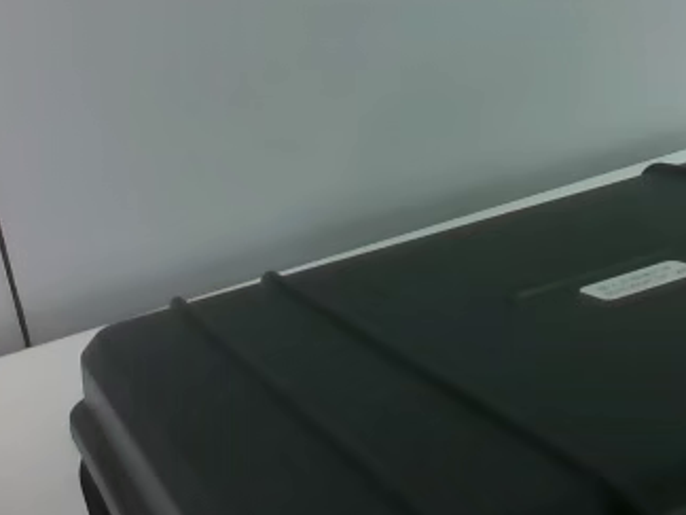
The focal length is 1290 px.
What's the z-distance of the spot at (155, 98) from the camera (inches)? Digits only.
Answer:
18.5
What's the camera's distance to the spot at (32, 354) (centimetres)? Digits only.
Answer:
53.3
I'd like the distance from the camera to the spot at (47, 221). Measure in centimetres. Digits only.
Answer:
49.6
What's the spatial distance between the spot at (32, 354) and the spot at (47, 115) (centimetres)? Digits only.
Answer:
11.8
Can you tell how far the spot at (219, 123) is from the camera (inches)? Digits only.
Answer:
19.3
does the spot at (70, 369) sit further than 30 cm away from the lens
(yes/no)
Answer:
Yes
